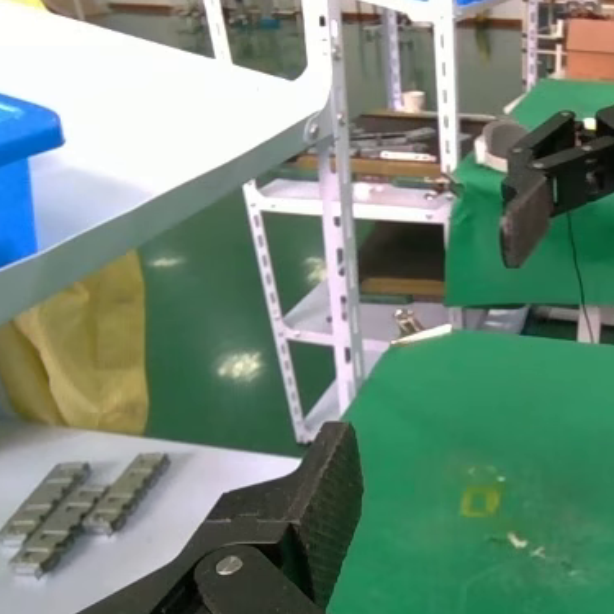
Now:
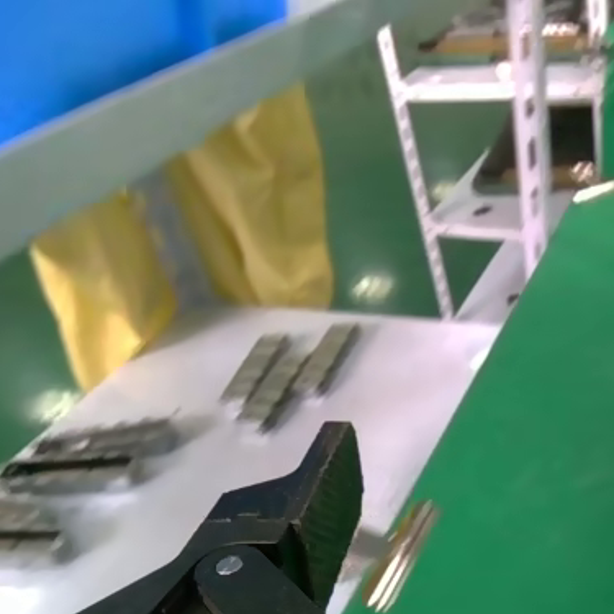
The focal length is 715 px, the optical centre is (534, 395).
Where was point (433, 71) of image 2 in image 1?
[290, 184]
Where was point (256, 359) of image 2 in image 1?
[46, 490]
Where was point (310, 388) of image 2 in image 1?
[102, 526]
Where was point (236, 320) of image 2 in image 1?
[35, 441]
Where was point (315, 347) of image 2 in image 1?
[115, 479]
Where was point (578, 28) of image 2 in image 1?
[434, 160]
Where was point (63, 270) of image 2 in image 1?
out of view
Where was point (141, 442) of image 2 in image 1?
out of view
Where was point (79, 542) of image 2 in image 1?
out of view
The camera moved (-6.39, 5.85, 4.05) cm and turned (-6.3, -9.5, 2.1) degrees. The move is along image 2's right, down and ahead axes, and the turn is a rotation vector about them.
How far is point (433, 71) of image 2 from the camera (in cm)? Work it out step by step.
Match in image 1: (290, 184)
Lens distortion: small
Corrected for the turn = (290, 184) rotated by (6.3, 9.5, -2.1) degrees = (401, 113)
Shift in y = 113 - 71 = 42 px
Pixels from centre = 113 - 395 = -282 px
Depth = (focal length * move down - pixels from centre * move ahead) / shift = (715 * 5.85 - (-282) * 4.05) / 42 = (4182.75 - (-1142.1)) / 42 = 5324.85 / 42 = 126.8 cm
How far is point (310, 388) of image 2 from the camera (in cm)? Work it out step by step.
Match in image 1: (102, 526)
Lens distortion: small
Corrected for the turn = (102, 526) rotated by (6.3, 9.5, -2.1) degrees = (258, 451)
Shift in y = 451 - 388 = 63 px
Pixels from centre = 451 - 395 = 56 px
Depth = (focal length * move down - pixels from centre * move ahead) / shift = (715 * 5.85 - 56 * 4.05) / 63 = (4182.75 - 226.8) / 63 = 3955.95 / 63 = 62.8 cm
